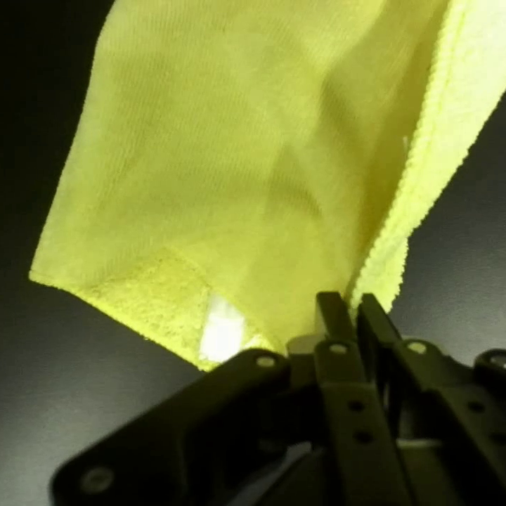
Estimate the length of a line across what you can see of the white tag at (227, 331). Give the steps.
Real span: about 1.9 cm
Edge pixels: (204, 326), (244, 335)
Apparent span = sqrt((244 - 204)^2 + (335 - 326)^2) = 41 px
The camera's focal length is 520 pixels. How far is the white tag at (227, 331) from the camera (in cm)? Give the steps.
Depth = focal length * real span / apparent span = 520 * 1.9 / 41 = 24.1 cm
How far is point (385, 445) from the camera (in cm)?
8.7
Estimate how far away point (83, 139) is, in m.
0.21
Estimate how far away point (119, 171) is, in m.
0.21
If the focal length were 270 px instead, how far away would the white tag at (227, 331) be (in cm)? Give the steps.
Depth = focal length * real span / apparent span = 270 * 1.9 / 41 = 12.5 cm
